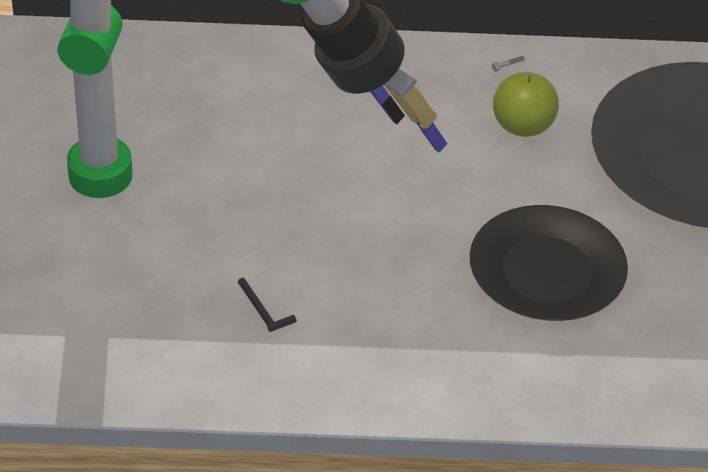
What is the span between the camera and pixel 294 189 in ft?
7.15

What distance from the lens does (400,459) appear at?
9.067 ft

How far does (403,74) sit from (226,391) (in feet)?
1.16

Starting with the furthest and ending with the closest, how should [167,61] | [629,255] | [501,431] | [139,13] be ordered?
[139,13], [167,61], [629,255], [501,431]

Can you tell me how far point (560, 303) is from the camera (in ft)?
6.79

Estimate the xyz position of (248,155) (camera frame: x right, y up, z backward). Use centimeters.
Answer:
(-11.5, 8.7, -221.1)

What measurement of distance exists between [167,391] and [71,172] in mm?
298

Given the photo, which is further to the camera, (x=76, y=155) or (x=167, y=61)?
(x=167, y=61)

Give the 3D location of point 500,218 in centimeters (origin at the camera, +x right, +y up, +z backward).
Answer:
(15.4, 1.8, -213.9)

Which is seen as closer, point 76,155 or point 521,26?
point 76,155

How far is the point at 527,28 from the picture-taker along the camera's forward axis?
2.77m

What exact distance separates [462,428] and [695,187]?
42.6 cm

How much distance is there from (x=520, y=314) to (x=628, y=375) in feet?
0.41

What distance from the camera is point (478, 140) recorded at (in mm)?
2242

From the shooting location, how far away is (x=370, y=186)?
7.170 ft

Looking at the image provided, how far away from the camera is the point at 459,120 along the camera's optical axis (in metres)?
2.26

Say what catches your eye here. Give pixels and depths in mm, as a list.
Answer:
- bolt (507, 63): 2322 mm

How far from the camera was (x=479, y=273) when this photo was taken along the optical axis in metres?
2.08
